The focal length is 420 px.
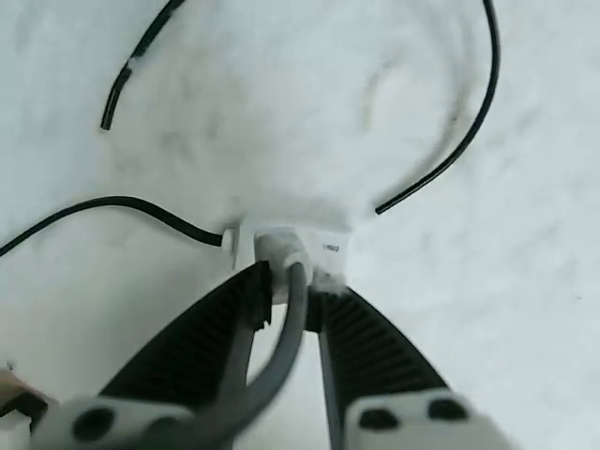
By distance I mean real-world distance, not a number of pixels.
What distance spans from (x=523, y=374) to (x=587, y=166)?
9.0 cm

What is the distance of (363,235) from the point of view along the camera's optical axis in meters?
0.186

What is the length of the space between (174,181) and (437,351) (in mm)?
138

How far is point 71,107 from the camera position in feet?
0.654

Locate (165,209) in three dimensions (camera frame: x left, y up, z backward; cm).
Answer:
(5.9, 0.4, -19.5)

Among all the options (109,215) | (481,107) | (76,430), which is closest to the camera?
(76,430)

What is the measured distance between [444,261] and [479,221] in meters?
0.022

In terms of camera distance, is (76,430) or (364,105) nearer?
(76,430)

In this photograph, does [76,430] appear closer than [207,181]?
Yes

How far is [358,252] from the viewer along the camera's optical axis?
0.612 feet

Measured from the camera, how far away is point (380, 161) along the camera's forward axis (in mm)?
184

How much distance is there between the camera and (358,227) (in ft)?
0.611

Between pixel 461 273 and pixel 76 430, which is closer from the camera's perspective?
pixel 76 430

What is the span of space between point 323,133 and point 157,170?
0.255 feet

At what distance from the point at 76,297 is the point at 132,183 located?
0.197 ft

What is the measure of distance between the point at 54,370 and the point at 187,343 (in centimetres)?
14.5

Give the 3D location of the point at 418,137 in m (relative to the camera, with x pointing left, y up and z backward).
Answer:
(-0.053, 0.035, -0.182)

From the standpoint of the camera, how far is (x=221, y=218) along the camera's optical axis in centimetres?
19.3

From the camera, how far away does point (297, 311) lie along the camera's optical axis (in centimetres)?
12.5

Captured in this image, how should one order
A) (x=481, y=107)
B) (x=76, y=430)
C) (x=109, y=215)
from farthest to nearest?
(x=109, y=215)
(x=481, y=107)
(x=76, y=430)

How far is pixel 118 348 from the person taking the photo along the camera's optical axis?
19.9 cm

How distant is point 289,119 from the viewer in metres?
0.188

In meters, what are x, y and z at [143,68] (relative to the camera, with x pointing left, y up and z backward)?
(0.069, 0.069, -0.196)
